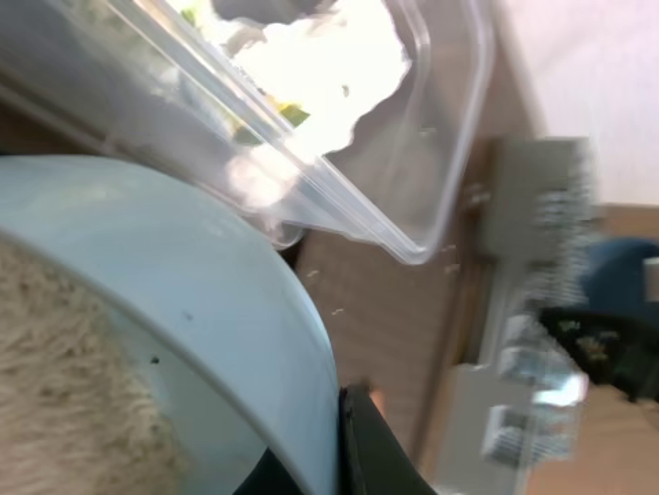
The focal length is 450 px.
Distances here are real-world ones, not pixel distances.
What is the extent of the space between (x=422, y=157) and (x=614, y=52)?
52.5cm

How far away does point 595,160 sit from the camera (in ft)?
2.880

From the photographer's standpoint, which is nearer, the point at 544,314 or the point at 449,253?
the point at 544,314

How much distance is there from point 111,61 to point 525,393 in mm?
532

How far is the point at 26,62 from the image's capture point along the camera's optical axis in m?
0.153

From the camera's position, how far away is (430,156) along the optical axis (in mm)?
227

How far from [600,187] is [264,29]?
102.3 cm

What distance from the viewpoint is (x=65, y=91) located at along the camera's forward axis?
0.163 meters

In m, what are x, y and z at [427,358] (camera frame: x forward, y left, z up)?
(0.485, -0.107, -0.120)

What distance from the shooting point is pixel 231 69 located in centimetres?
18.9

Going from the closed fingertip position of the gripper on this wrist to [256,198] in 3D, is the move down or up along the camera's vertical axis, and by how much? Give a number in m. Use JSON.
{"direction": "up", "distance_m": 0.058}

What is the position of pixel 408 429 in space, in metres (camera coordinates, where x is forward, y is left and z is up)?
(0.466, -0.083, -0.191)

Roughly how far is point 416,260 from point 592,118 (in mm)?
711

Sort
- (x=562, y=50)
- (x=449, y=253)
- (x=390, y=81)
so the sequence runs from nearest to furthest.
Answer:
(x=390, y=81) → (x=449, y=253) → (x=562, y=50)

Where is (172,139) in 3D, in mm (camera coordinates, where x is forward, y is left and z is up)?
(198, 70, 48)

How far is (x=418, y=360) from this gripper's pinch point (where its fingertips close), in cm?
39.1

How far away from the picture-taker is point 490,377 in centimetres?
54.3

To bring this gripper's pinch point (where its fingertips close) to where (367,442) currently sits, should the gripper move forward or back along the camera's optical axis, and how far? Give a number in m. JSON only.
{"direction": "back", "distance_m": 0.028}

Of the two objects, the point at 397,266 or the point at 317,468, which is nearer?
the point at 317,468

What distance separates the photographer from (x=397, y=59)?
0.235m

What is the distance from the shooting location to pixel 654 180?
90.9 cm

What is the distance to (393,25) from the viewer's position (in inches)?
9.13

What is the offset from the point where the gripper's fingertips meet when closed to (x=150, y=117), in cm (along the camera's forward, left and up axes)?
(8.3, 7.1, 8.6)

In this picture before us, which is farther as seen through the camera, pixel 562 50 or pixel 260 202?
pixel 562 50

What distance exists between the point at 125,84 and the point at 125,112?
0.057 feet

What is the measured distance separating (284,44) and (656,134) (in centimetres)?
80.0

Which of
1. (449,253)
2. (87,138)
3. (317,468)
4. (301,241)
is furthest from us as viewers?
(449,253)
